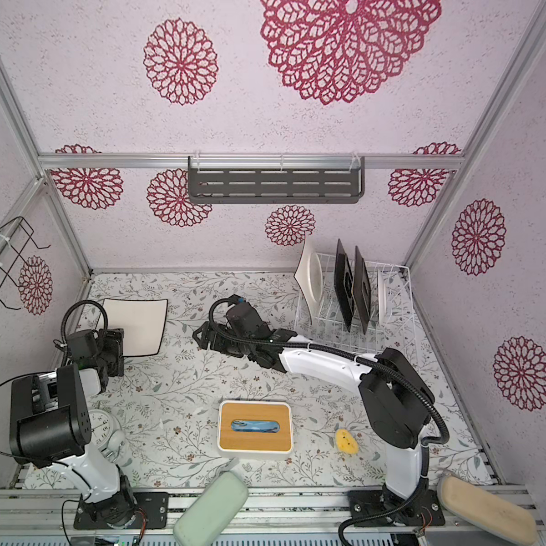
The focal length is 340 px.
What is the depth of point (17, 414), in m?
0.483
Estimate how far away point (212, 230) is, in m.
1.151
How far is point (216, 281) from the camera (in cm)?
120.5
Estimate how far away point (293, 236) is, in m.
1.182
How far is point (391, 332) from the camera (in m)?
1.068
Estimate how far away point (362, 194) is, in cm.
91.6
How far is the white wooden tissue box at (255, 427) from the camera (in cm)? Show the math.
Actual span ≈ 18.6 cm
Endpoints: (217, 427), (293, 427)
Span in pixels = 293 − 217 = 76 px
Distance from the camera = focal length × actual span ÷ span in pixels = 340 × 18.6 ÷ 76 = 83.2 cm
